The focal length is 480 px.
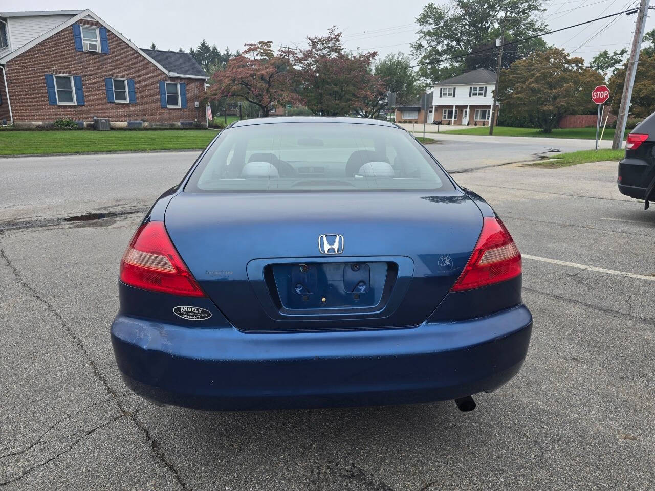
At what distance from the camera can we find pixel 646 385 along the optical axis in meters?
2.73

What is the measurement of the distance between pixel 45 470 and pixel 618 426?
267 cm

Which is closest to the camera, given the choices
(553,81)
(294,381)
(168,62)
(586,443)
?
(294,381)

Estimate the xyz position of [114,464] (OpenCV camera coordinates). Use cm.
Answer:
(-93, 96, 209)

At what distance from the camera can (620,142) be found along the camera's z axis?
19531 millimetres

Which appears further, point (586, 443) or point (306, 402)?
point (586, 443)

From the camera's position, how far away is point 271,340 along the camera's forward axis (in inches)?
72.1

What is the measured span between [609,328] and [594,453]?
1598 millimetres

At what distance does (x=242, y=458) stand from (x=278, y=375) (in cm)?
60

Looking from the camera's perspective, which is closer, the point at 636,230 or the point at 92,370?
the point at 92,370

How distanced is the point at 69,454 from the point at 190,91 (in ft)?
109

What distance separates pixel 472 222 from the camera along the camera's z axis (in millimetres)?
2035

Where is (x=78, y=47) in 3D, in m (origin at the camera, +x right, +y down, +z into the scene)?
(-13.86, -11.04, 26.55)

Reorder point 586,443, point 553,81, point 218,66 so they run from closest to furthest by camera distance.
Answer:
point 586,443 < point 553,81 < point 218,66

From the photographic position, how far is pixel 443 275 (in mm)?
1891

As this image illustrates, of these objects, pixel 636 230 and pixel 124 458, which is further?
pixel 636 230

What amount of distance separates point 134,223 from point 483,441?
563 centimetres

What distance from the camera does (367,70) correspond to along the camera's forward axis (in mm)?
31656

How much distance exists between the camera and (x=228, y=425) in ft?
7.80

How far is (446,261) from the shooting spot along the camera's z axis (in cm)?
189

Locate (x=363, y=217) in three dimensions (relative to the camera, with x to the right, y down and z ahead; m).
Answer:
(0.15, -0.11, 1.95)

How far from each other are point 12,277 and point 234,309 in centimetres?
370

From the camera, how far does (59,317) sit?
3617 mm
